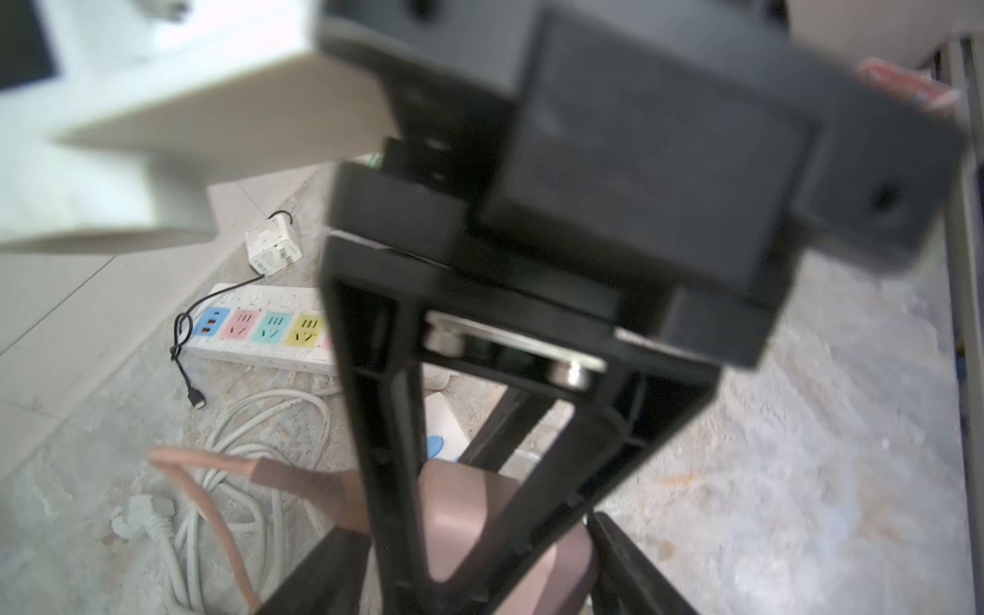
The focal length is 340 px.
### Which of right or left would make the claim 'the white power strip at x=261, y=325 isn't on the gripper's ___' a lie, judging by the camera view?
Left.

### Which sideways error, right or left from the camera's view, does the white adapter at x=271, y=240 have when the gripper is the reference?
Left.

